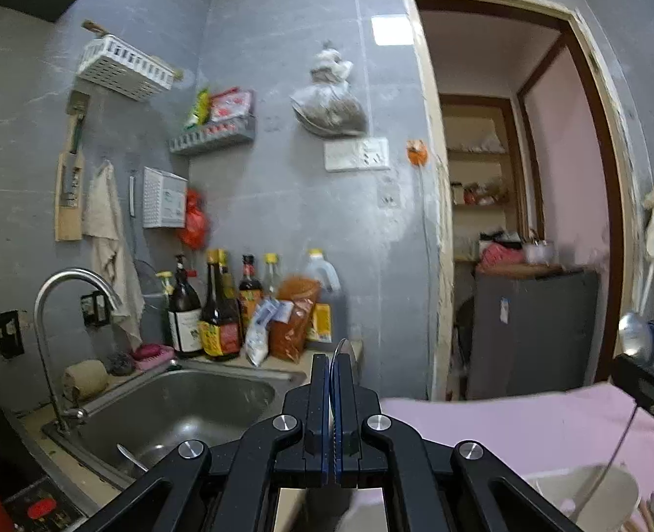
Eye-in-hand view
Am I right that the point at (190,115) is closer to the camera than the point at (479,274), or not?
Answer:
Yep.
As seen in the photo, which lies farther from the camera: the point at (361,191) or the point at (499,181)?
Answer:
point at (499,181)
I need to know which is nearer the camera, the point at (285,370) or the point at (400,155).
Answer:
point at (285,370)
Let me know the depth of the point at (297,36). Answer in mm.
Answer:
768
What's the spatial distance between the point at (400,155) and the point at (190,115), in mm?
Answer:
629
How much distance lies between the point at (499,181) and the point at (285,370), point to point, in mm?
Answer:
2006
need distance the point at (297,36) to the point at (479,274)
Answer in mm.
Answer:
1322
